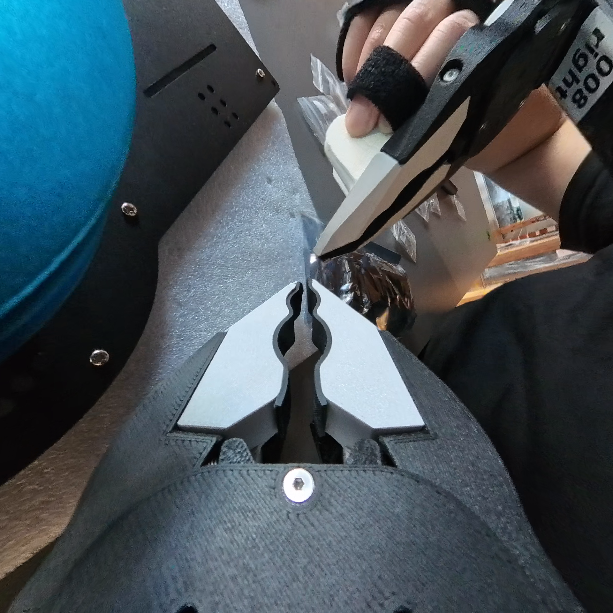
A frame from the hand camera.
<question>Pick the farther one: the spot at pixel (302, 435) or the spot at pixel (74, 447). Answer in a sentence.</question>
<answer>The spot at pixel (302, 435) is more distant.</answer>
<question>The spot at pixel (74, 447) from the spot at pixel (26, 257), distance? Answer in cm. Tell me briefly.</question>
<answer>roughly 8.5 centimetres</answer>
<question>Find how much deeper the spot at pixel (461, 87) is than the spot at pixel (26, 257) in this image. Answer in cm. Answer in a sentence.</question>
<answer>It's 7.8 centimetres farther away.</answer>
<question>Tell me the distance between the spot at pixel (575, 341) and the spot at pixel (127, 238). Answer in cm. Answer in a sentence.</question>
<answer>It comes to 32.1 centimetres.</answer>
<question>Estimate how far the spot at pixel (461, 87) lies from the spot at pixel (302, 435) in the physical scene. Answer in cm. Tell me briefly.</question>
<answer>Around 18.2 centimetres.</answer>
